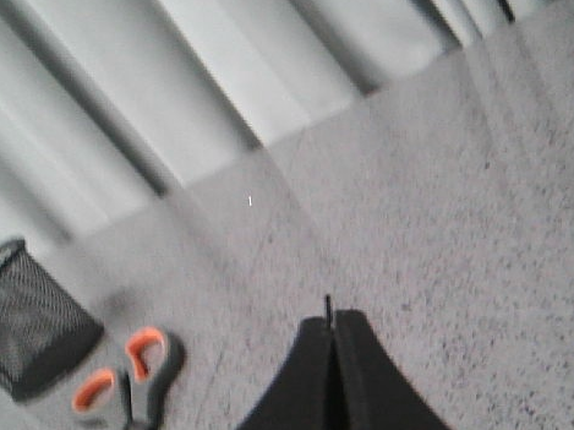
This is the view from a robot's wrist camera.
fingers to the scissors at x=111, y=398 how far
Something like 29.7 cm.

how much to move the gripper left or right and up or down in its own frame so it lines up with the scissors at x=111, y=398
The gripper should go 13.3 cm to the left and 17.2 cm down.

